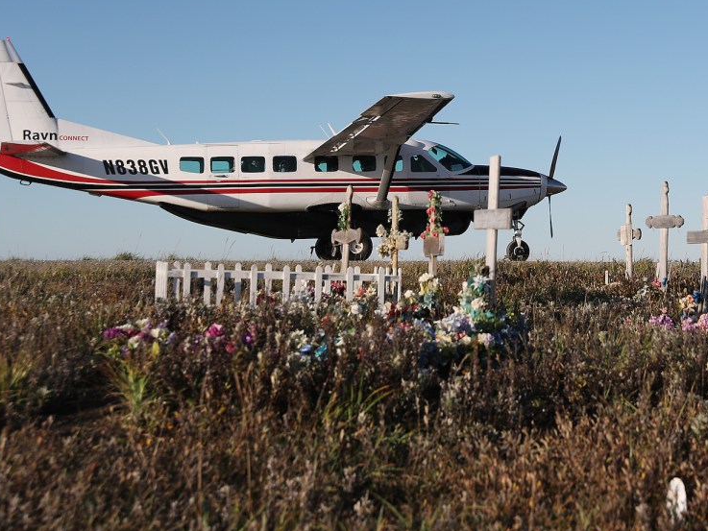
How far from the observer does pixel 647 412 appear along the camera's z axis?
18.1 ft

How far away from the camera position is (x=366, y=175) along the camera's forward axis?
21071 mm

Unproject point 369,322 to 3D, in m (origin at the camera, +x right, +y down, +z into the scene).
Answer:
(0.17, 0.61, 8.07)

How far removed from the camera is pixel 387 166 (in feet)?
66.8

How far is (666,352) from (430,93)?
1133 centimetres

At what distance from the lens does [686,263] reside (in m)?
19.7

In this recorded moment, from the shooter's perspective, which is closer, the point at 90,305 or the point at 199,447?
the point at 199,447

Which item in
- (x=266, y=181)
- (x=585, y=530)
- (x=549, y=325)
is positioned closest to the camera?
(x=585, y=530)

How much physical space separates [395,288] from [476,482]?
23.5 feet

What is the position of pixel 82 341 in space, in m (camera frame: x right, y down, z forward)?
(-2.43, 0.68, 6.80)

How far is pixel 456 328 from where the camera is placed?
283 inches

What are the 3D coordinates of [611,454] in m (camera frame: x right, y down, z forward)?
(1.68, 1.23, 4.86)

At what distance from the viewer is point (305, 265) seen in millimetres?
18234

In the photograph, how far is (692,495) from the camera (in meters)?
4.57

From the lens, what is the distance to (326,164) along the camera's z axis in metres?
21.1

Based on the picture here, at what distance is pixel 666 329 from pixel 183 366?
5717 millimetres

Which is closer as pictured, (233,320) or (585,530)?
(585,530)

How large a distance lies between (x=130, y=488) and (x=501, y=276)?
1190 centimetres

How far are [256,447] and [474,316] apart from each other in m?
3.50

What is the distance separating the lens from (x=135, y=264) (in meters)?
17.7

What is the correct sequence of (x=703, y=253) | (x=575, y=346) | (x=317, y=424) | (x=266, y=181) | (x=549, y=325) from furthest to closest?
1. (x=266, y=181)
2. (x=703, y=253)
3. (x=549, y=325)
4. (x=575, y=346)
5. (x=317, y=424)

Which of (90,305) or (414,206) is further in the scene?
(414,206)

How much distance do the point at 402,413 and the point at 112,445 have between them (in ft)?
7.43
